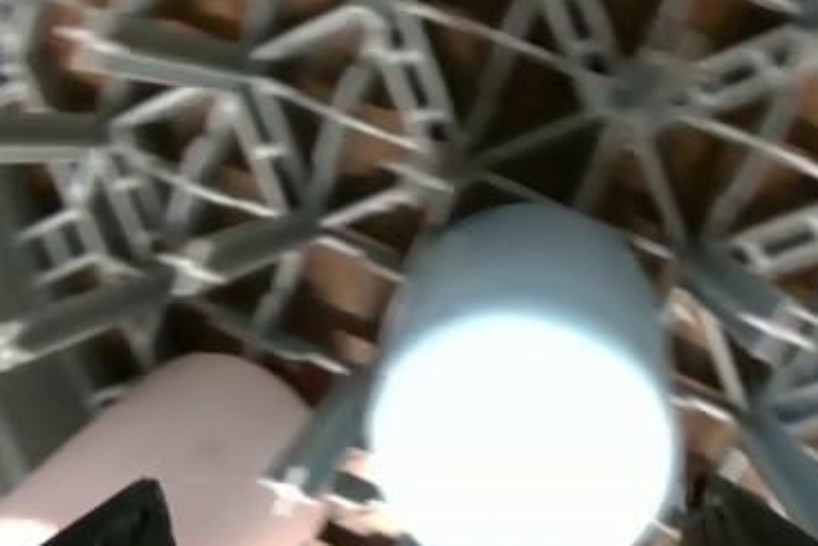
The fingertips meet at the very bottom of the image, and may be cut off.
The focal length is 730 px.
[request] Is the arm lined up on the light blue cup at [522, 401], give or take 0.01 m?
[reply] nope
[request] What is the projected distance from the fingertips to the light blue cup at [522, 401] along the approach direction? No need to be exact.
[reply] 4 cm
